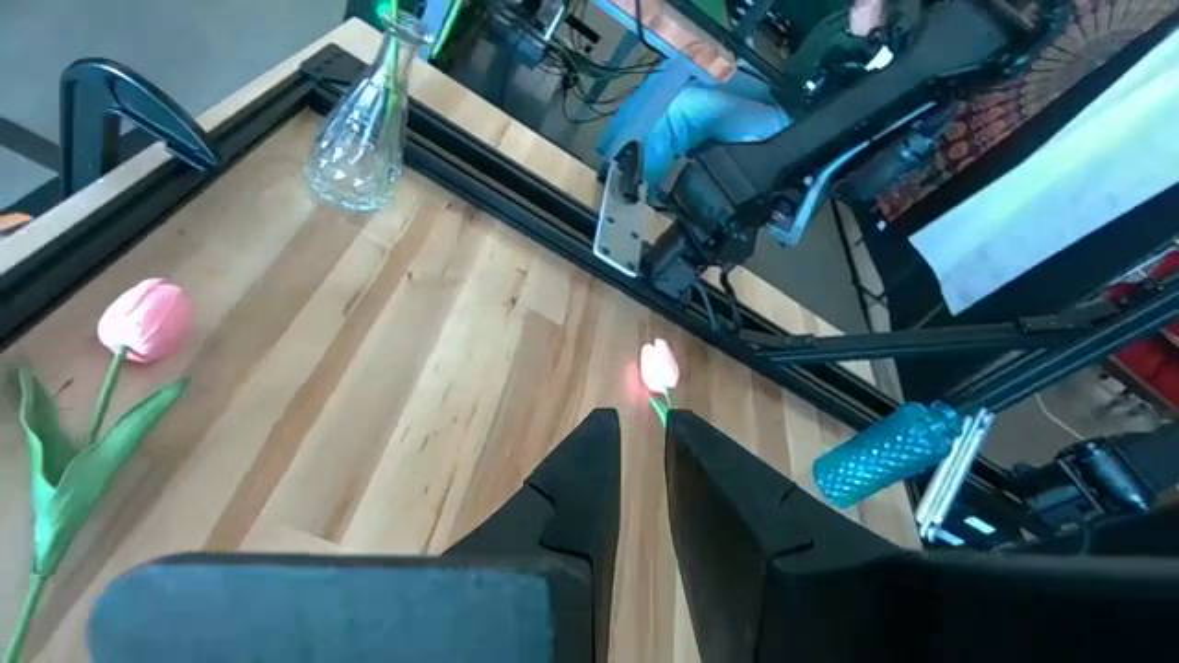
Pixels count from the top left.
The camera sees the pink tulip at <144, 323> at a depth of 30.6 centimetres.
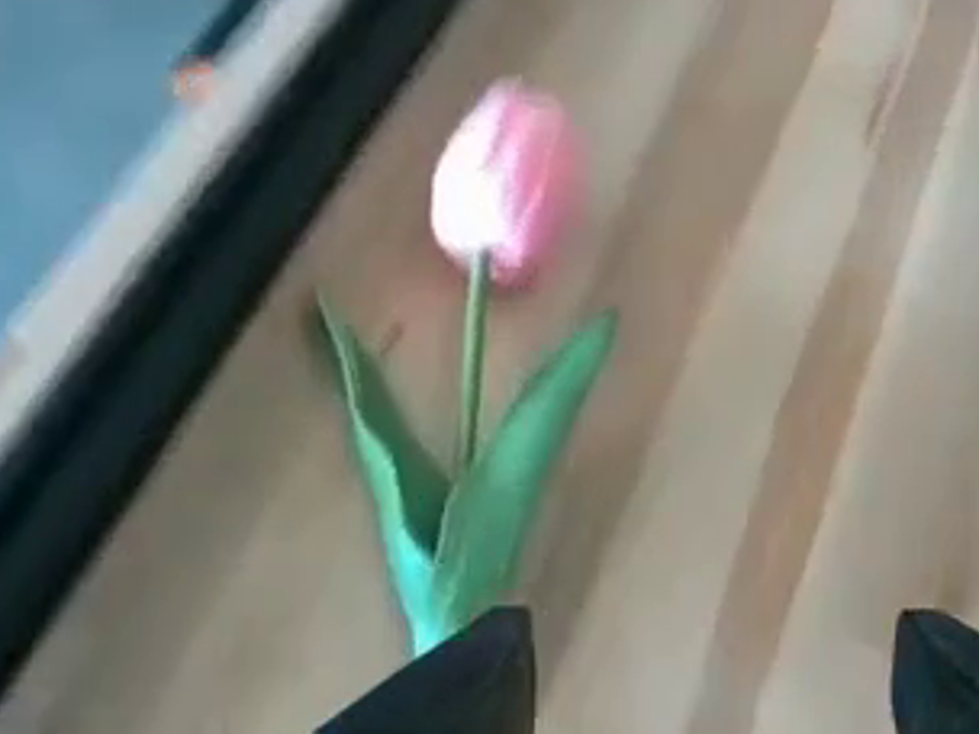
The camera sees the stem at a depth of 24.1 centimetres.
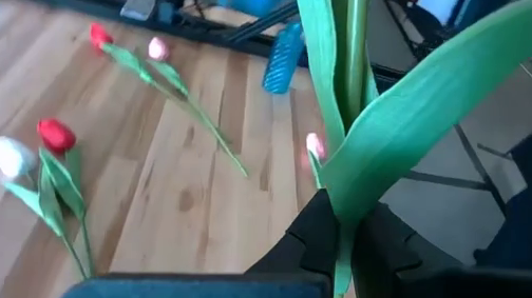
The camera sees the stem at <356, 28> at a depth of 8.3 centimetres.
